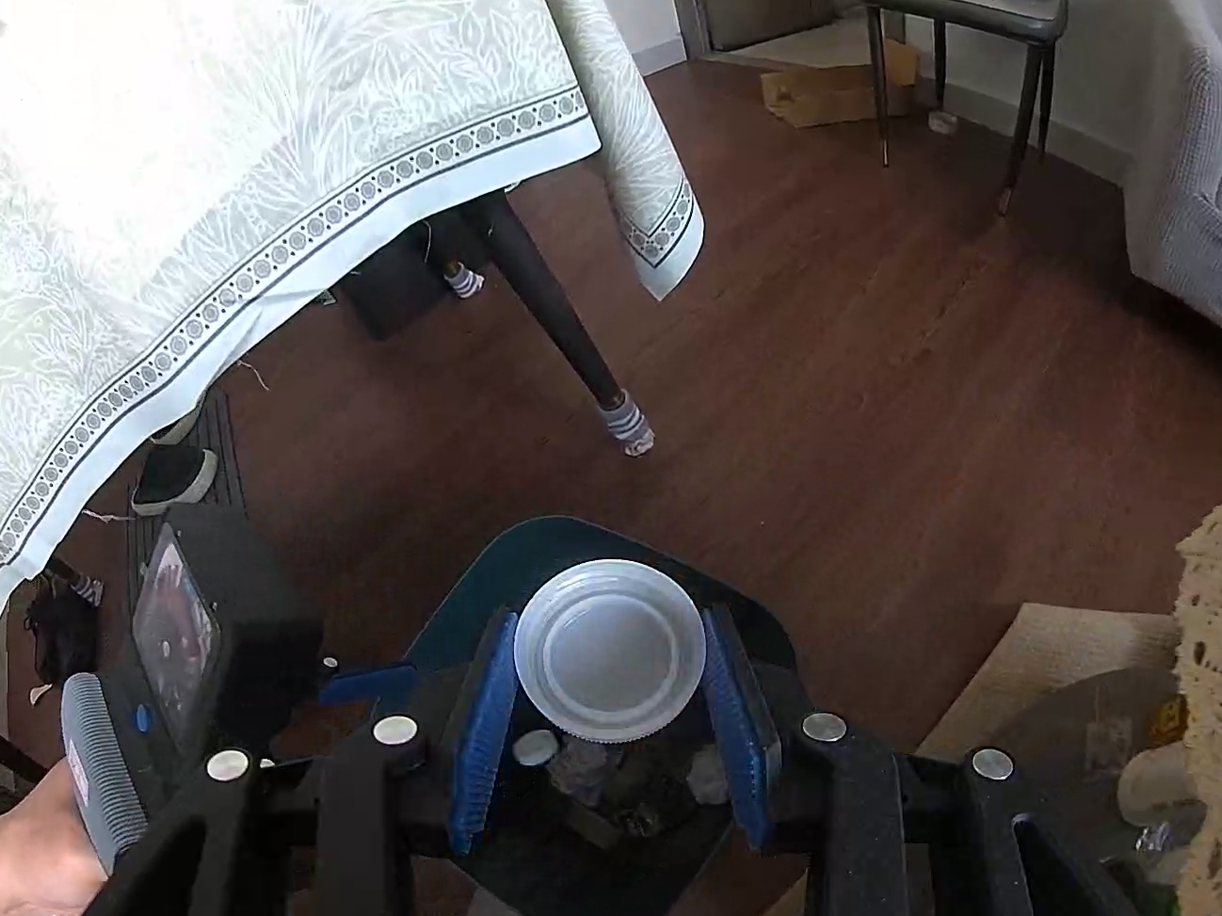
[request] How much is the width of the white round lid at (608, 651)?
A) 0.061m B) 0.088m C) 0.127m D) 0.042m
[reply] D)
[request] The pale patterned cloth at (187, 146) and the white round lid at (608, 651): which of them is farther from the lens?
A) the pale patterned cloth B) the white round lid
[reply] A)
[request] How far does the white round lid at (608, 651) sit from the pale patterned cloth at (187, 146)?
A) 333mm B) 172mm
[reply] A)
